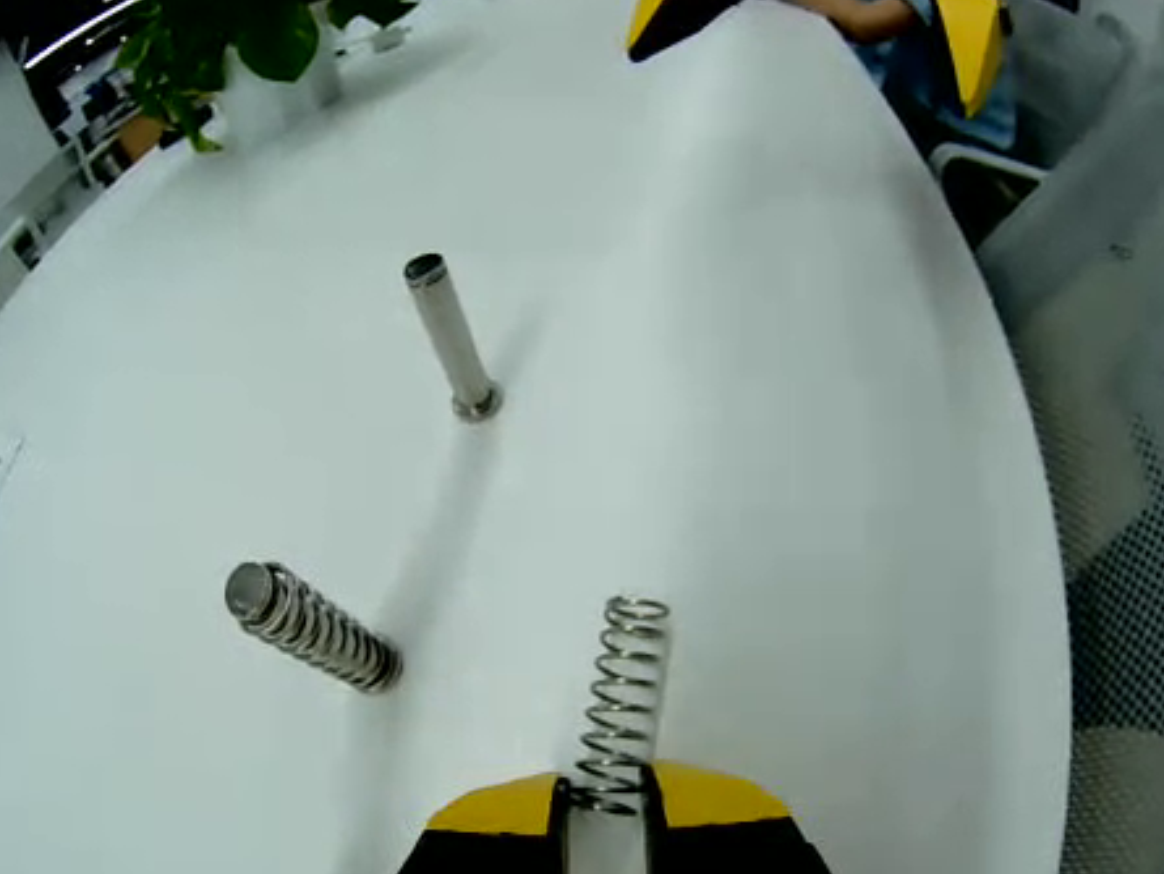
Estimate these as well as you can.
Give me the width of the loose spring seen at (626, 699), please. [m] Somewhere near 0.018 m.
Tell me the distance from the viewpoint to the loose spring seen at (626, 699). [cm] 13.3 cm or so.
